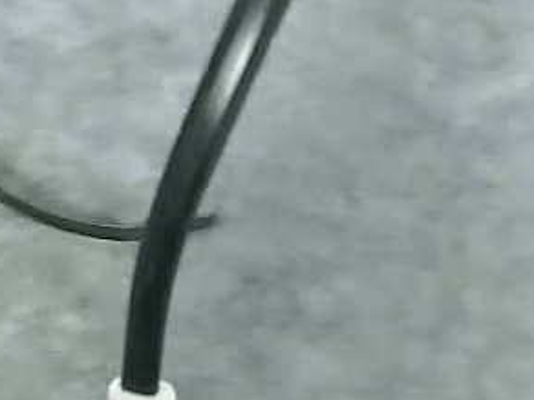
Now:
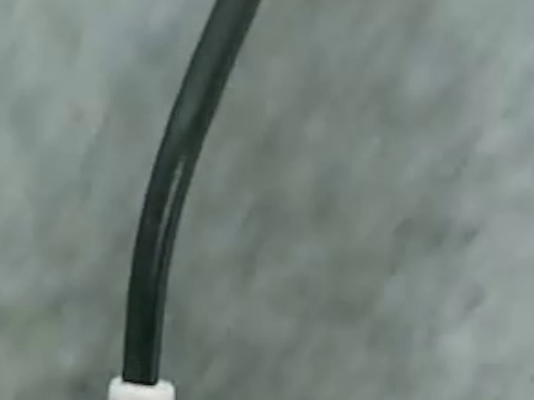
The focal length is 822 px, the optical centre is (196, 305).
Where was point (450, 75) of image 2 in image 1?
out of view
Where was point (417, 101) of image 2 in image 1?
out of view
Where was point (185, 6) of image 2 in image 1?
out of view
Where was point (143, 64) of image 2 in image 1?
out of view
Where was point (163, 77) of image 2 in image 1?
out of view
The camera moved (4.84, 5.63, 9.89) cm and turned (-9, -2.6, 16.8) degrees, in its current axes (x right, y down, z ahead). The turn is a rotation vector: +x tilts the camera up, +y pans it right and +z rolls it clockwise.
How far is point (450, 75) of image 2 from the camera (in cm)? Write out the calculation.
Same point in image 1: out of view, so can't triangulate
Estimated depth ≈ 14.8 cm
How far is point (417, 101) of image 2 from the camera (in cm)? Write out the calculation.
Same point in image 1: out of view, so can't triangulate
Estimated depth ≈ 14.7 cm
